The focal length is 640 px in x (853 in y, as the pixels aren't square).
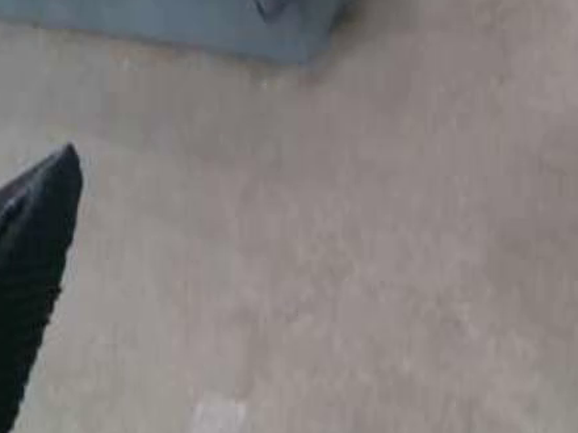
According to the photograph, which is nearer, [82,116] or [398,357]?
[398,357]

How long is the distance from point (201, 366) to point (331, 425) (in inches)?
5.17

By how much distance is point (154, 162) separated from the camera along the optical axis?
757 millimetres

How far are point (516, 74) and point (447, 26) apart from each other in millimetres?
107

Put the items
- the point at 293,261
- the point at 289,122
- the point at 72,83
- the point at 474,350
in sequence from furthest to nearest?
the point at 72,83 > the point at 289,122 > the point at 293,261 > the point at 474,350

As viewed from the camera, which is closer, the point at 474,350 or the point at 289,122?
the point at 474,350

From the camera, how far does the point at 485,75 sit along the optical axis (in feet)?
2.292

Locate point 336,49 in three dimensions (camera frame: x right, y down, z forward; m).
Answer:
(0.058, -0.156, 0.786)

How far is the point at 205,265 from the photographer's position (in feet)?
2.151

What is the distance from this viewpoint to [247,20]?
775 millimetres

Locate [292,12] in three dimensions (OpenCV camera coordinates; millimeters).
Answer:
(3, -176, 722)

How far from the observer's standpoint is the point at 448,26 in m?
0.757

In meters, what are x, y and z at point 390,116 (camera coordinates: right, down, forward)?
(0.111, -0.083, 0.701)

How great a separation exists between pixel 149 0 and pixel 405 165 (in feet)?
1.313

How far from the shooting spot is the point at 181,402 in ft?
1.903

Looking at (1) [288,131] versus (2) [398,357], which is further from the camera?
(1) [288,131]

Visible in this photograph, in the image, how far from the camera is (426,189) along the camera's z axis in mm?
635

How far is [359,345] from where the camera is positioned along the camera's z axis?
0.565 m

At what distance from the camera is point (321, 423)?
538 millimetres

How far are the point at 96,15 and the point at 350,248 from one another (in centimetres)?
50.0

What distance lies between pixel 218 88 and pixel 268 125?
0.096m

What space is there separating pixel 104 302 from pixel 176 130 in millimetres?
192

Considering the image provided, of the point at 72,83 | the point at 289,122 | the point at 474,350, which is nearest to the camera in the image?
the point at 474,350
